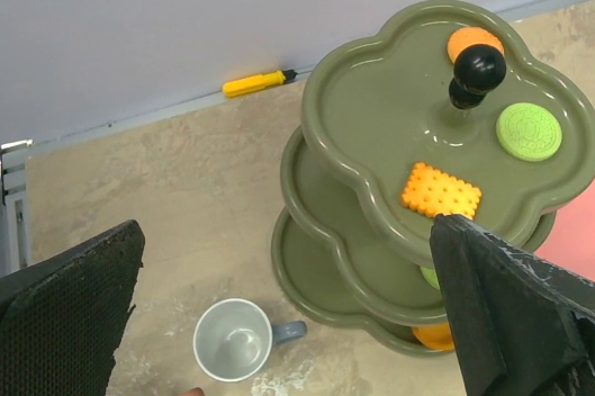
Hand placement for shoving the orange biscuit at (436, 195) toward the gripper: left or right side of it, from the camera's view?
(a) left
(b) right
(b)
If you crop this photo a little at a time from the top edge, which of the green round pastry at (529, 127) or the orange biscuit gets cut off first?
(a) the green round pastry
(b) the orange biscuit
(a)
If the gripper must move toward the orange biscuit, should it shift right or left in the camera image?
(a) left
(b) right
(b)
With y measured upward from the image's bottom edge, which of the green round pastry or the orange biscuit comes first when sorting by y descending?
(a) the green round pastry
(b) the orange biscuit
(a)
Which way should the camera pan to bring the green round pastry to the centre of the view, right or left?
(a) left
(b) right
(b)
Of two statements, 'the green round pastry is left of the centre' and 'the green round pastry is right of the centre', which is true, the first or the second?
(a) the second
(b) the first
(a)
